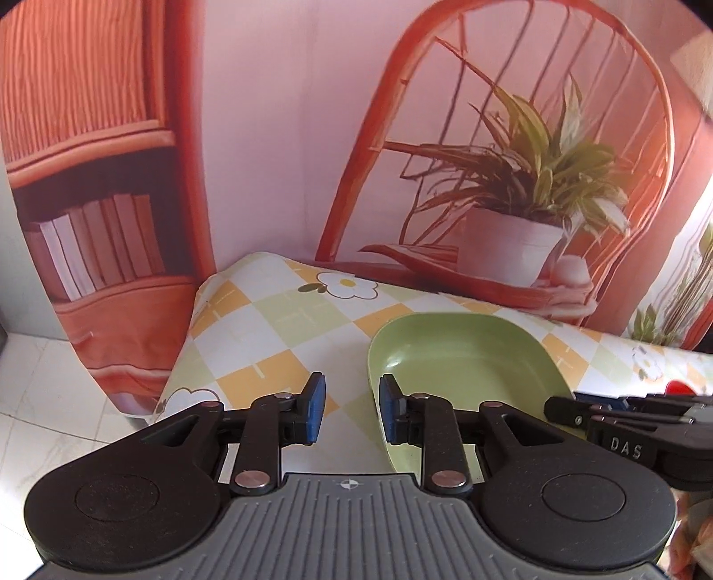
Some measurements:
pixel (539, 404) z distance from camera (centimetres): 20
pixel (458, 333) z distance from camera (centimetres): 23
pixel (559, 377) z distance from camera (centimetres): 20
